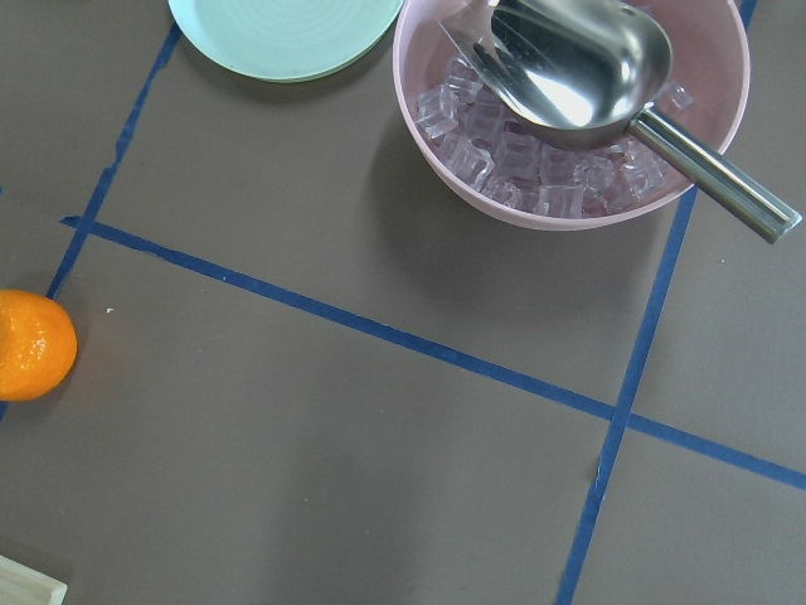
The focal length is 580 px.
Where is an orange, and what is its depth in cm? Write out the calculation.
Pixel: (38, 333)
Edge pixels: (38, 295), (38, 396)
Apparent size = 396 - 295 = 101 px
True size: about 6.6 cm
Depth = focal length * true size / apparent size = 580 * 6.6 / 101 = 37.9 cm
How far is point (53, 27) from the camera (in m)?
0.455
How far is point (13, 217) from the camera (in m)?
0.430
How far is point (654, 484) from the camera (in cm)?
38.3
